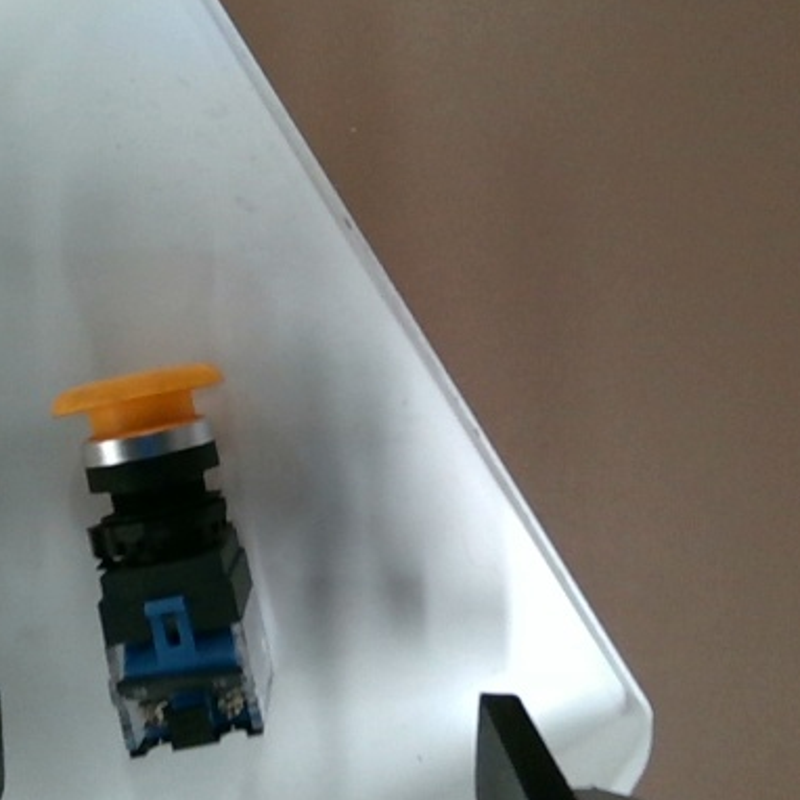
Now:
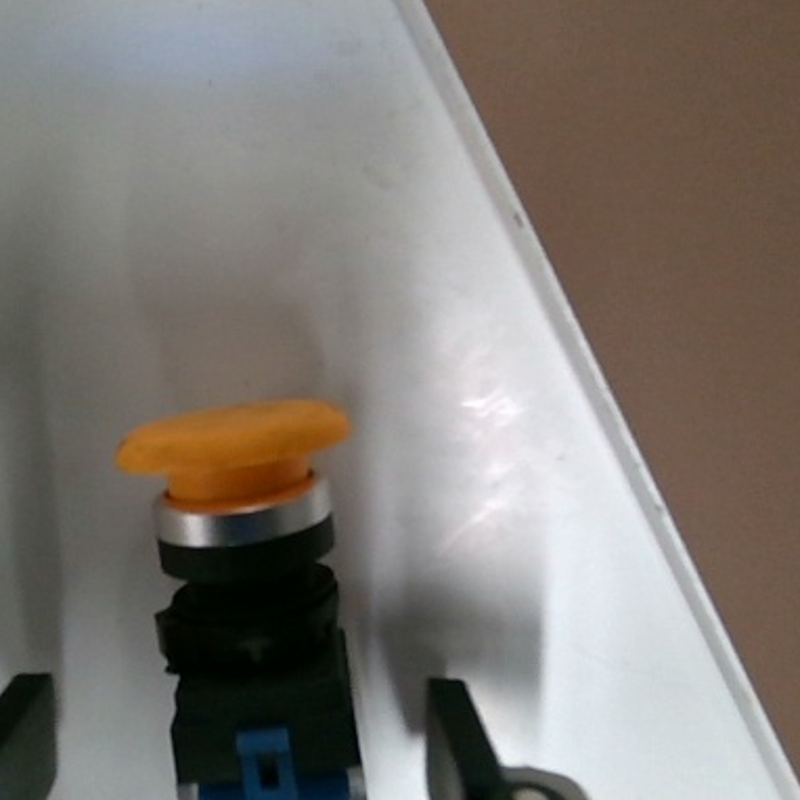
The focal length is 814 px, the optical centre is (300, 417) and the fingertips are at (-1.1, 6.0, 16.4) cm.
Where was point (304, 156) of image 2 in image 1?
[191, 193]
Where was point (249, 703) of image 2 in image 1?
[154, 580]
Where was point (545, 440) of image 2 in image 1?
[392, 391]
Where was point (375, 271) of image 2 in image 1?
[250, 273]
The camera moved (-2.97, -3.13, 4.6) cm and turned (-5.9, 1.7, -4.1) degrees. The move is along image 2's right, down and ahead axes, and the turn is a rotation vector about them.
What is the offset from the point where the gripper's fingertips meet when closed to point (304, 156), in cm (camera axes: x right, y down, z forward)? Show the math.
In image 1: (191, 193)
Lens distortion: small
Corrected for the turn = (191, 193) rotated by (5.9, -1.7, 4.1) degrees = (182, 90)
Parallax in x = 182 - 304 = -122 px
Pixels from centre = 182 - 300 = -118 px
Depth = (focal length × move right - pixels from centre × move ahead) / parallax = (814 × (-2.97) - (-118) × 4.6) / (-122) = (-2417.58 - (-542.8)) / (-122) = -1874.78 / (-122) = 15.4 cm
Right of the camera = (x - centre x) × depth / focal length = (304 - 300) × 15.4 / 814 = 0.1 cm
Down from the camera = (y - centre y) × depth / focal length = (156 - 417) × 15.4 / 814 = -4.9 cm
Offset = (right, down, depth) - fingertips = (0.1, -4.9, 15.4) - (-1.1, 6.0, 16.4) = (1.2, -10.9, -1.0) cm
Between the fingers? no
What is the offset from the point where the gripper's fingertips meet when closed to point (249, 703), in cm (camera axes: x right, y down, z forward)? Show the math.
In image 1: (154, 580)
Lens distortion: small
Corrected for the turn = (154, 580) rotated by (5.9, -1.7, 4.1) degrees = (123, 483)
Parallax in y = 483 - 703 = -220 px
Pixels from centre = 483 - 417 = 66 px
Depth = (focal length × move down - pixels from centre × move ahead) / parallax = (814 × (-3.13) - 66 × 4.6) / (-220) = (-2547.82 - 303.6) / (-220) = -2851.42 / (-220) = 13.0 cm
Right of the camera = (x - centre x) × depth / focal length = (249 - 300) × 13.0 / 814 = -0.8 cm
Down from the camera = (y - centre y) × depth / focal length = (703 - 417) × 13.0 / 814 = 4.6 cm
Offset = (right, down, depth) - fingertips = (-0.8, 4.6, 13.0) - (-1.1, 6.0, 16.4) = (0.3, -1.4, -3.4) cm
Between the fingers? maybe
